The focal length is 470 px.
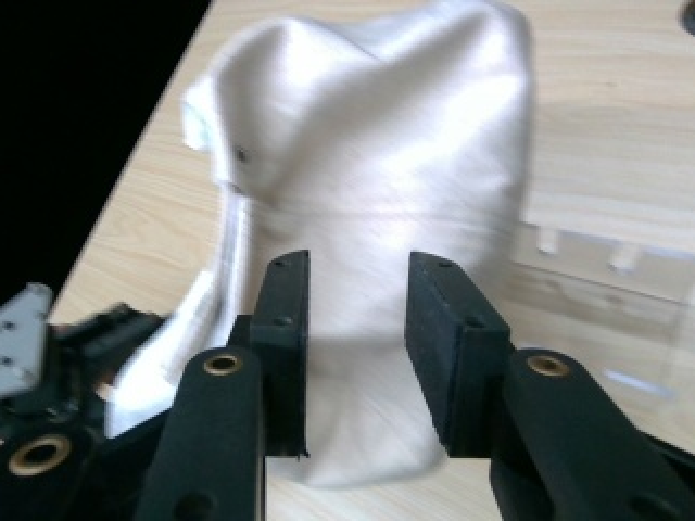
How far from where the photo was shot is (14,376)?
0.224 metres

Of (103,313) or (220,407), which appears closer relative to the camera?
(220,407)

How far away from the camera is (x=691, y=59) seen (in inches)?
12.79

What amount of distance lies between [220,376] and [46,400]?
0.231m

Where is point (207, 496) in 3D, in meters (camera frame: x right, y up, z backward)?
(-0.015, -0.024, -0.048)

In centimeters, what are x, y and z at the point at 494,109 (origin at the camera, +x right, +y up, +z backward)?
(4.8, 5.0, -15.7)

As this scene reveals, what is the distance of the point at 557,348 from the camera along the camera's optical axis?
0.298 m

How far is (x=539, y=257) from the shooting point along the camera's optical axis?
320mm

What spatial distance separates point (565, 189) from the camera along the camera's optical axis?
329 mm

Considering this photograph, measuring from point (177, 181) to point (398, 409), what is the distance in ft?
1.440

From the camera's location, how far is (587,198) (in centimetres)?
32.2

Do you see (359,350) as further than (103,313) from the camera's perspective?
No

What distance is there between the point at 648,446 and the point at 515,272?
0.915 ft

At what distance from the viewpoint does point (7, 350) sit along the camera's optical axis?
23.2 cm

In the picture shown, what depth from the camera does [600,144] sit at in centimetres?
33.1

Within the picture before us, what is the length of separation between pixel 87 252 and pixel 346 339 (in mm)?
499

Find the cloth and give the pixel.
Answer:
(381, 163)

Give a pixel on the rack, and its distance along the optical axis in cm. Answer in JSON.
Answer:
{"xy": [622, 270], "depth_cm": 29.7}

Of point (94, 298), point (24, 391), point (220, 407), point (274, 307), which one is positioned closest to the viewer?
point (220, 407)
